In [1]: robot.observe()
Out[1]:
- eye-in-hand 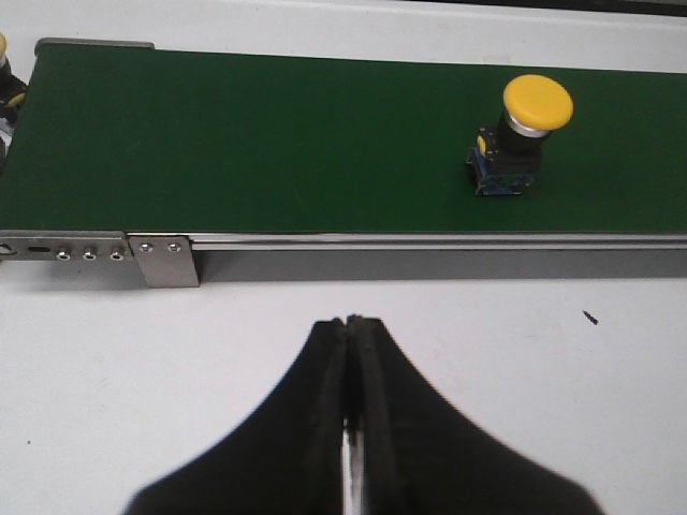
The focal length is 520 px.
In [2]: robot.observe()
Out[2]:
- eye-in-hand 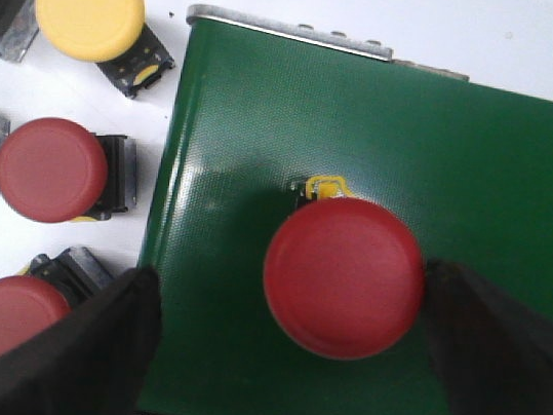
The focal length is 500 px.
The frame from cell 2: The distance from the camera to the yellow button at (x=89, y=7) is 18 cm.
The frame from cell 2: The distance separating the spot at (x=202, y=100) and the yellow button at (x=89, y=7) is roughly 5 cm.
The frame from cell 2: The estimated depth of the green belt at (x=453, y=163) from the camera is 20 cm.
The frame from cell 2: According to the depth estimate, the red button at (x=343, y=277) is 12 cm from the camera.
